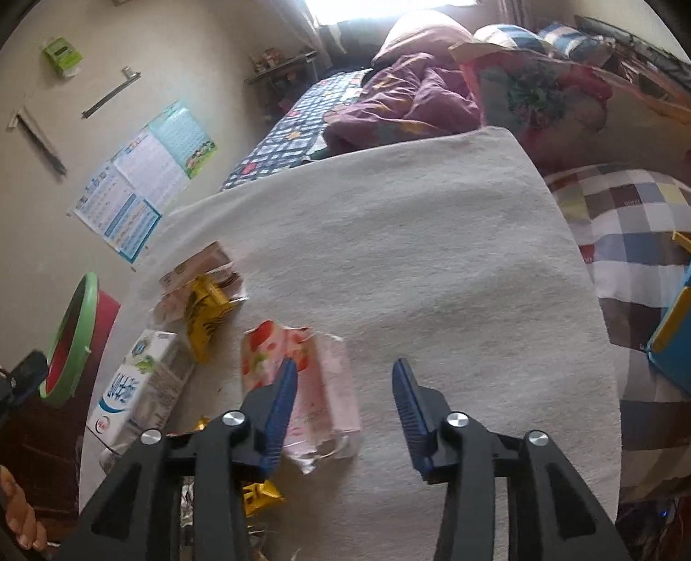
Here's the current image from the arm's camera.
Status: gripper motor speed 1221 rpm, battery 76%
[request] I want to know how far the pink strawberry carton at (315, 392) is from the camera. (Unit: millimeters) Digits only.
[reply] 138
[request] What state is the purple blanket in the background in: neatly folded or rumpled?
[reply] Rumpled
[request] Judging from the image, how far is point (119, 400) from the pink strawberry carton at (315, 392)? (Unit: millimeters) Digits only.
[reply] 162
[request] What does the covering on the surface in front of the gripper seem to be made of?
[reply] It seems to be made of a pale, wrinkled cloth.
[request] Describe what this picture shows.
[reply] A black two-fingered gripper is held over a pale covered surface with a few packages on its left side, with bedding and a bright window in the background.
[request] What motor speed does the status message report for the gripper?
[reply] 1221 rpm
